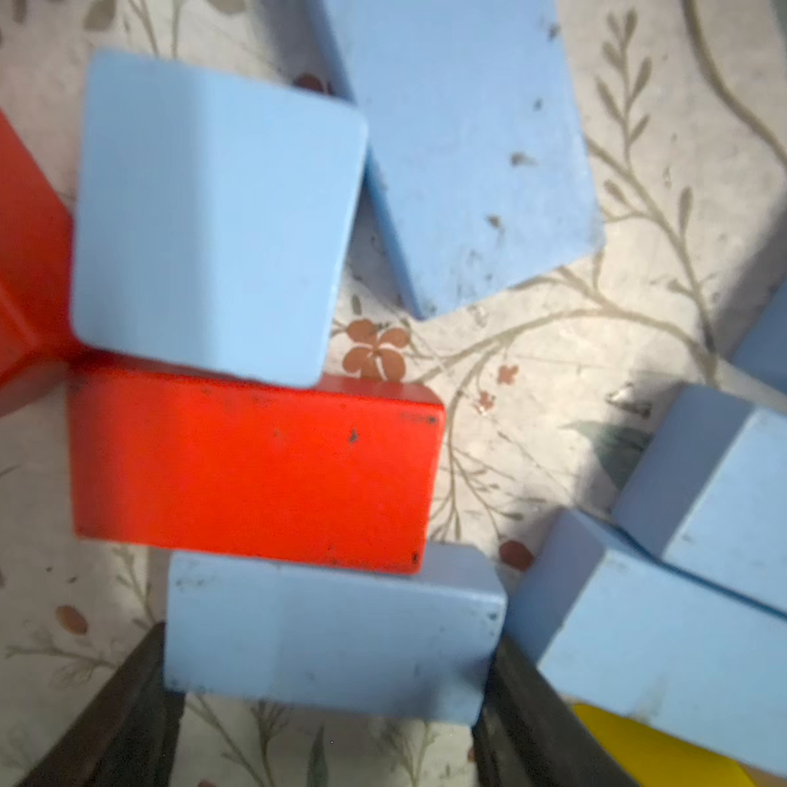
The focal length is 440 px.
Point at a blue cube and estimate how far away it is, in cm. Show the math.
Pixel: (282, 632)
Opposite edges: (168, 603), (498, 638)
Apparent size = sqrt((498 - 168)^2 + (638 - 603)^2) = 332 px
Physical size ≈ 5.7 cm
Distance from the camera = focal length * physical size / apparent size = 440 * 5.7 / 332 = 7.6 cm
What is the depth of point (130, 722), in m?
0.07
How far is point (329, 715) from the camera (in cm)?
9.8
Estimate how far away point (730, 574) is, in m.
0.08
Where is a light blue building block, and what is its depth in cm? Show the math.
Pixel: (453, 72)
Opposite edges: (369, 159), (573, 93)
Apparent size = sqrt((573 - 369)^2 + (159 - 93)^2) = 214 px
Physical size ≈ 2.9 cm
Distance from the camera = focal length * physical size / apparent size = 440 * 2.9 / 214 = 6.0 cm
